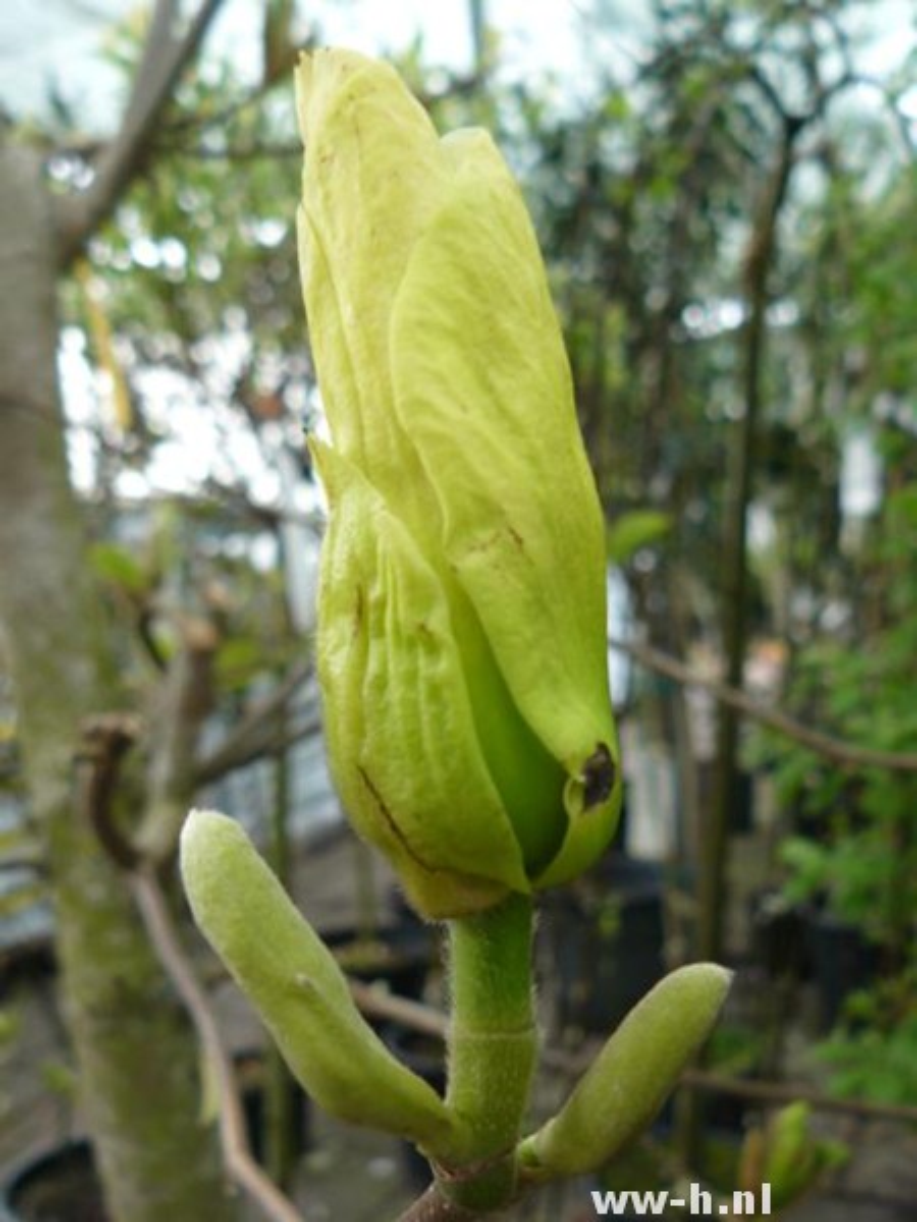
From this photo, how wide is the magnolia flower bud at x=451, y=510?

Around 23 mm.

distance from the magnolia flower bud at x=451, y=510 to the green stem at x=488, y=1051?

Around 49 mm.

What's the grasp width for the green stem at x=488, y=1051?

Around 7 mm.

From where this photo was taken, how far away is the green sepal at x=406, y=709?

Around 180 mm.

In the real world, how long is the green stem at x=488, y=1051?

Around 27 mm.

